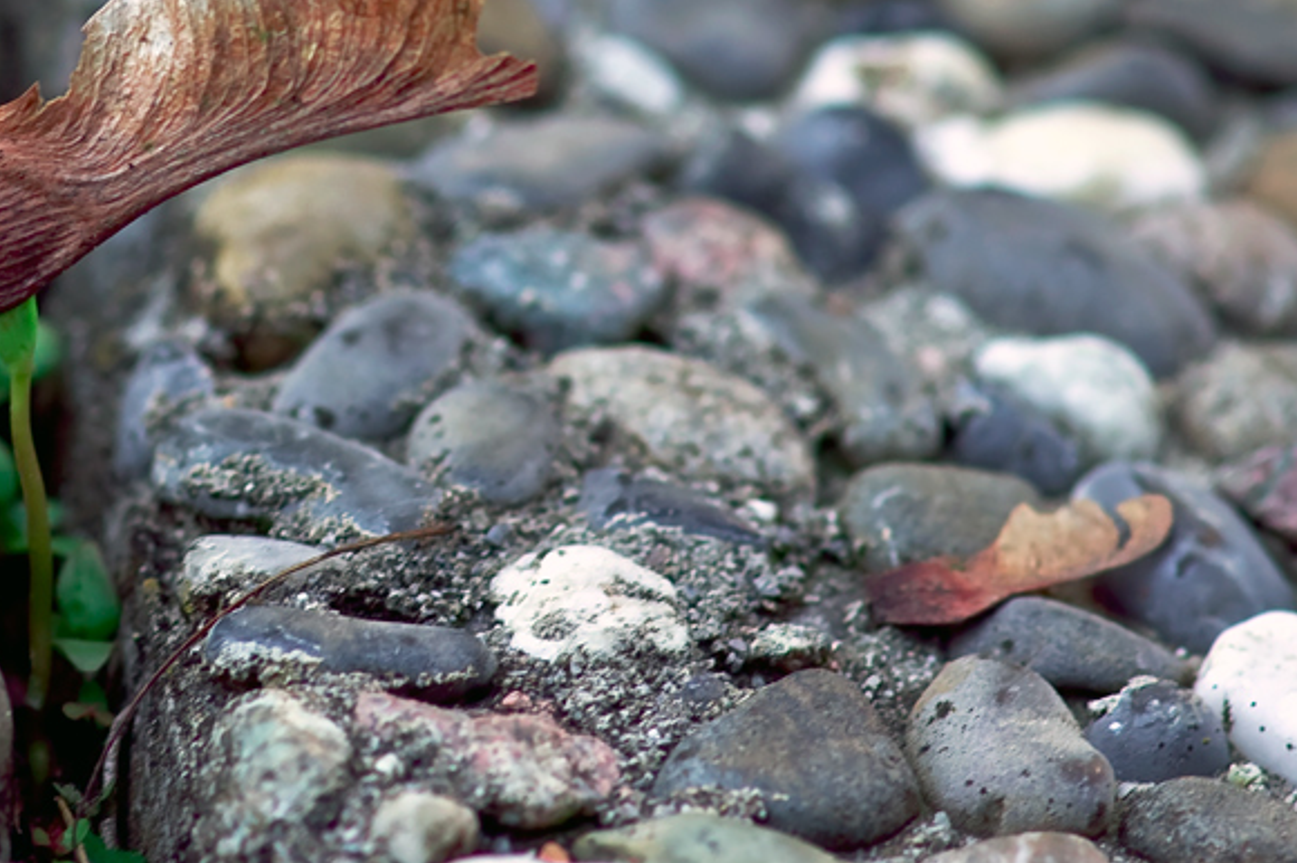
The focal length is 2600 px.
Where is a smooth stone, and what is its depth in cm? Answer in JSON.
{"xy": [1056, 273], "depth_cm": 16.8}
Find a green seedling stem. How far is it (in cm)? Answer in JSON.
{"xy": [32, 492], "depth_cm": 13.9}
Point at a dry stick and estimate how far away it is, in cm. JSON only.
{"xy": [213, 622], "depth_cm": 13.7}
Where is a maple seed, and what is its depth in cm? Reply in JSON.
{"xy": [202, 83], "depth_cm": 13.2}
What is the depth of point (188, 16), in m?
0.13
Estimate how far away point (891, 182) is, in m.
0.18
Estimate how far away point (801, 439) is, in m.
0.15
